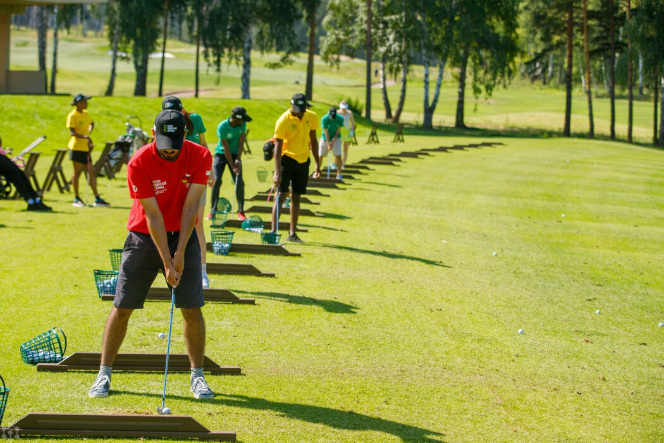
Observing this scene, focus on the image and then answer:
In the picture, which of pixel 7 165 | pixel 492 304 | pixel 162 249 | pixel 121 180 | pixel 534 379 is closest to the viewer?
pixel 162 249

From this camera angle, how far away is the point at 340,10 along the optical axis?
64.6 meters

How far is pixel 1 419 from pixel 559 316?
7540 millimetres

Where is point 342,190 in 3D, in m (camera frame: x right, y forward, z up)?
(0.30, 23.17, 0.89)

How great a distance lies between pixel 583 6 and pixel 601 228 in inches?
1578

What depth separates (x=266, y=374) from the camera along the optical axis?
7.72 m

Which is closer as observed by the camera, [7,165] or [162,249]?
[162,249]

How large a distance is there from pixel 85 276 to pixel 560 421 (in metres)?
6.99

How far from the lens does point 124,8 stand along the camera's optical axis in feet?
180

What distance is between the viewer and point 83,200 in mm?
19500

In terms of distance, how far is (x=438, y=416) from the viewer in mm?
7016

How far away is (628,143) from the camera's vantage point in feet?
182

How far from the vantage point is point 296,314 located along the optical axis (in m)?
9.93

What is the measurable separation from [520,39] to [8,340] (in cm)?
5607

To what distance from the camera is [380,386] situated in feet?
25.1

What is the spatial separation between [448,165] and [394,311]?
2287 cm

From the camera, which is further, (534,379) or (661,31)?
(661,31)

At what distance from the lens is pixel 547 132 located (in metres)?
60.6

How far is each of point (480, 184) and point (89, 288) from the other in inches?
736

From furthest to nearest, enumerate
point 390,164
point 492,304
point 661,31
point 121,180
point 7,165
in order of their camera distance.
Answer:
point 661,31
point 390,164
point 121,180
point 7,165
point 492,304

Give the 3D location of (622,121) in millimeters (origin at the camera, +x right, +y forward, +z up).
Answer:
(27069, 76188, 9278)

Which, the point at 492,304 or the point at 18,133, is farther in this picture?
the point at 18,133

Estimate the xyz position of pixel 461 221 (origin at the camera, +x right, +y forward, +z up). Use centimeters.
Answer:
(308, 1941, -1)
